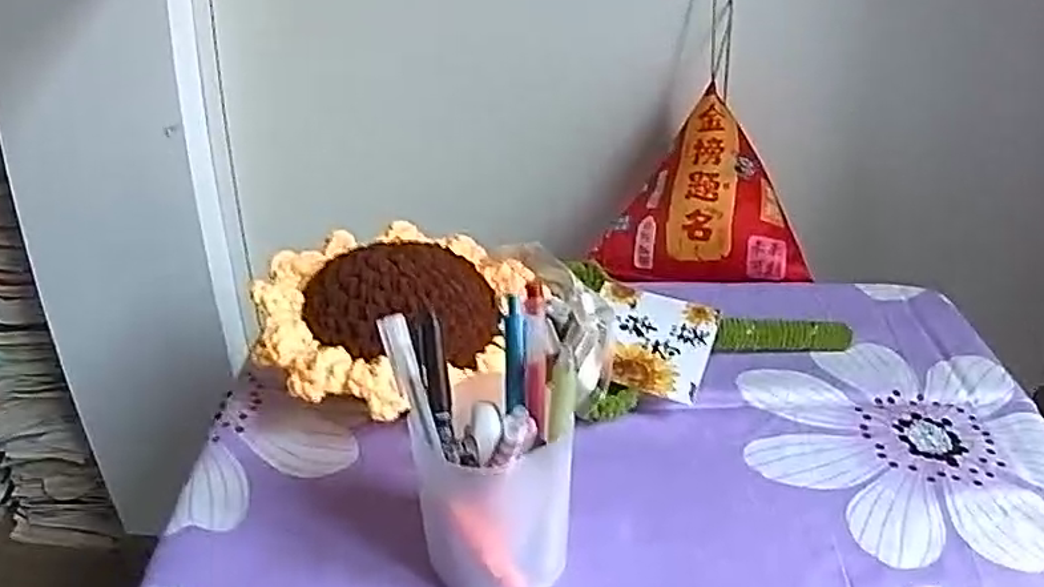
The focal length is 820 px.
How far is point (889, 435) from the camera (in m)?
0.51
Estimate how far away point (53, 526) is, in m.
1.08
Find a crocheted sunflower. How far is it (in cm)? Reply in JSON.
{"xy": [321, 304], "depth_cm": 52.4}
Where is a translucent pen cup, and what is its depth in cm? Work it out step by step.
Position in the image: (498, 526)
Opposite edges: (423, 522), (568, 522)
Apparent span = 568 - 423 = 145 px
Physical span ≈ 6.9 cm
Distance from the camera = focal length * physical span / apparent span = 820 * 6.9 / 145 = 39.0 cm
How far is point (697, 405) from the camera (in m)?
0.54
